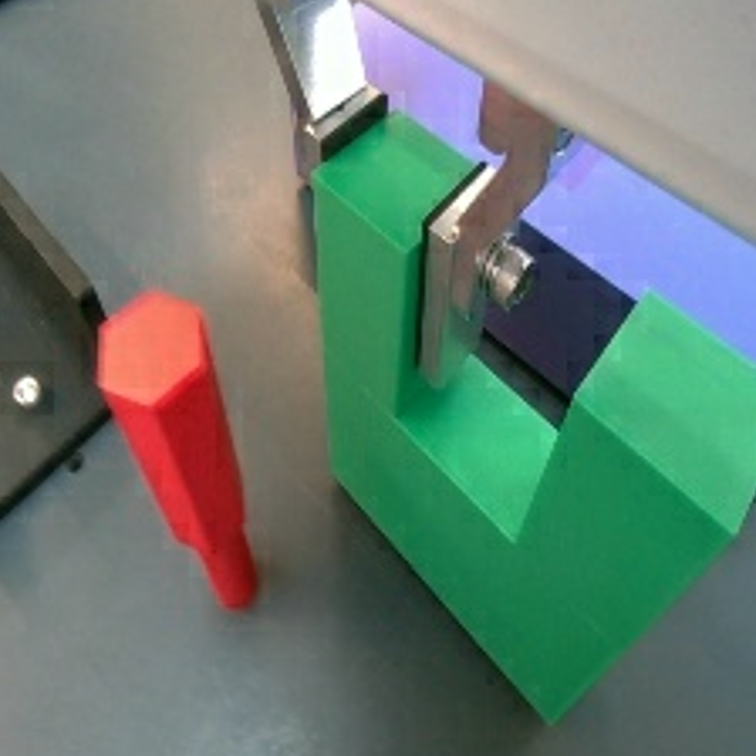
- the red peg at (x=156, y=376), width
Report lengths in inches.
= 0.8
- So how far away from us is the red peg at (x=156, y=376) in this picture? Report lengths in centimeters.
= 10.2
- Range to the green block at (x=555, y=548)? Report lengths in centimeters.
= 12.5
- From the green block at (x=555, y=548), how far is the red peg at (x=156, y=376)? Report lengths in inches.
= 3.7
